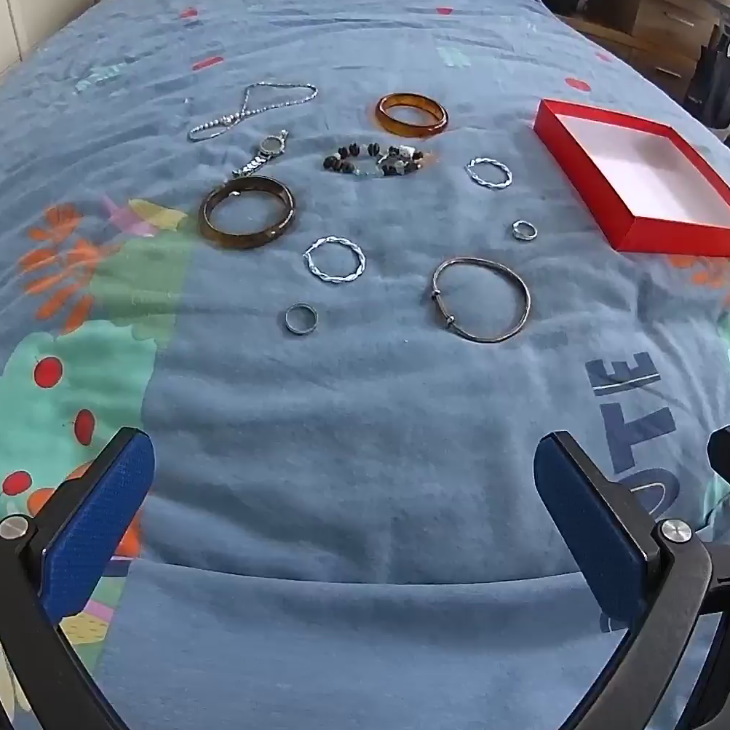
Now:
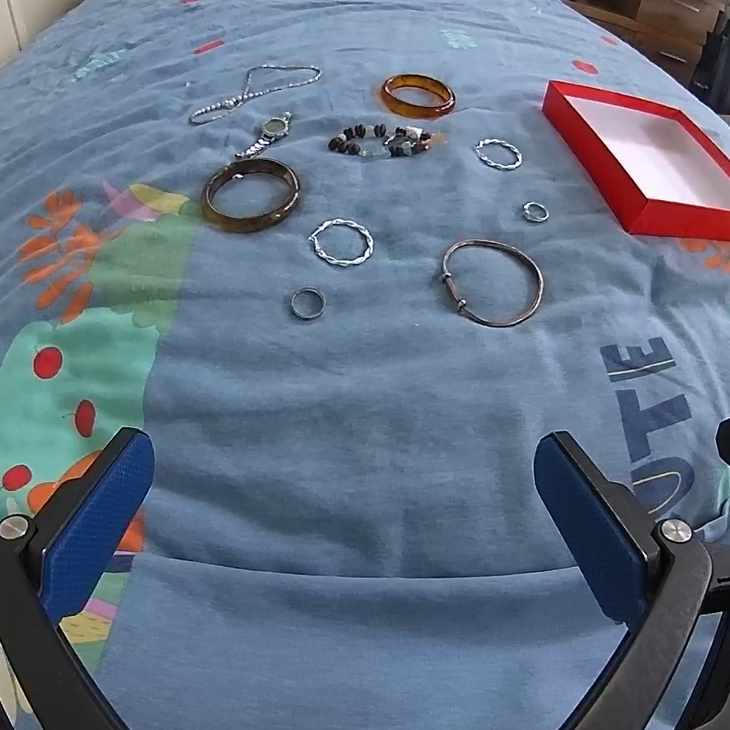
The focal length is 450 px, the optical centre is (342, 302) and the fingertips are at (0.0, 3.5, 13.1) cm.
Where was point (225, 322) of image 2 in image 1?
[223, 336]
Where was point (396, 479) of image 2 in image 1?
[386, 490]
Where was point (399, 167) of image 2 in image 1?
[392, 186]
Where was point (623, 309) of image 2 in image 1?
[609, 325]
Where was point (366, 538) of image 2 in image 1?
[357, 546]
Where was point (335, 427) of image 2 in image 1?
[327, 439]
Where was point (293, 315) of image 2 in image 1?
[287, 330]
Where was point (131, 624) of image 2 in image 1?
[129, 627]
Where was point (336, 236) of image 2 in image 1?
[329, 254]
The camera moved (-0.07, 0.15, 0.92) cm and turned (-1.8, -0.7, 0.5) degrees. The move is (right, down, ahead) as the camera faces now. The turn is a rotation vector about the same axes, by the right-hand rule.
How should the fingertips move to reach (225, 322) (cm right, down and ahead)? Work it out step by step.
Same point in image 1: (223, 336)
Lens distortion: small
With the camera's turn undone = (223, 336) rotated by (1.8, 0.7, -0.5) degrees = (229, 323)
Parallax in x = 229 - 225 = 4 px, too small to triangulate
Estimated depth ≈ 25.9 cm
Right of the camera ≈ -6.9 cm
Down from the camera ≈ 1.2 cm
From the fingertips = (right, down, depth) - fingertips = (-6.9, 1.2, 25.9) - (0.0, 3.5, 13.1) = (-6.9, -2.3, 12.8) cm
Between the fingers? no
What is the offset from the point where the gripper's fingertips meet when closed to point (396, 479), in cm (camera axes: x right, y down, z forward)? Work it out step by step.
Same point in image 1: (386, 490)
Lens distortion: small
With the camera's turn undone = (386, 490) rotated by (1.8, 0.7, -0.5) degrees = (393, 473)
Parallax in y = 473 - 479 = -6 px, too small to triangulate
Estimated depth ≈ 20.4 cm
Right of the camera ≈ 2.6 cm
Down from the camera ≈ 8.6 cm
From the fingertips = (right, down, depth) - fingertips = (2.6, 8.6, 20.4) - (0.0, 3.5, 13.1) = (2.6, 5.1, 7.3) cm
Between the fingers? no
